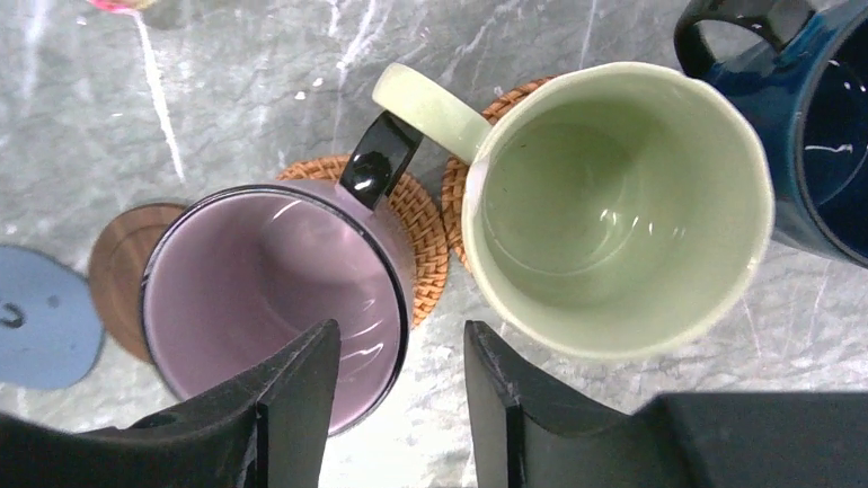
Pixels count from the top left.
If my eyes are on the pale green-cream glazed mug at (x=619, y=205) and I'm where the camera is, should I glance left or right to spot the glossy mauve-grey ceramic mug at (x=283, y=256)?
Answer:
left
Turn this photo upside down. Is the gripper then to the left or right of the glossy mauve-grey ceramic mug at (x=283, y=256)?
Answer:
left
Scanning the gripper left-to-right across the camera view, does it line up with the pale green-cream glazed mug at (x=619, y=205) before or after crossing where it is now?
Answer:
after
Suppose the light blue coaster at (x=27, y=327) gets flicked horizontally so it crosses the whole picture before leaving. Does it go left or right?
Answer:
right
